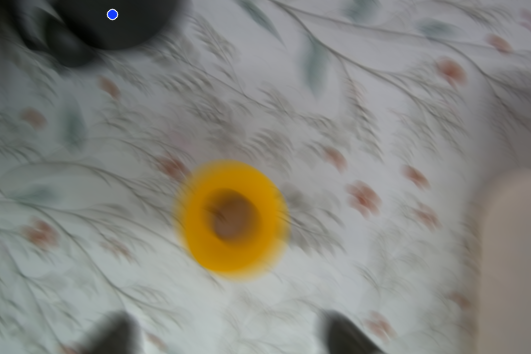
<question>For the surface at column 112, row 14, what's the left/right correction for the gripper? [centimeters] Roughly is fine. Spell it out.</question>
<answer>left six centimetres</answer>
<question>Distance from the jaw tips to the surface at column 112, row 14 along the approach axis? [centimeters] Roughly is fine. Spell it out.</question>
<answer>nine centimetres</answer>
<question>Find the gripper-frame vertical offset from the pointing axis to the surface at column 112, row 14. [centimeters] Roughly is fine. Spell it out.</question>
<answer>up ten centimetres</answer>
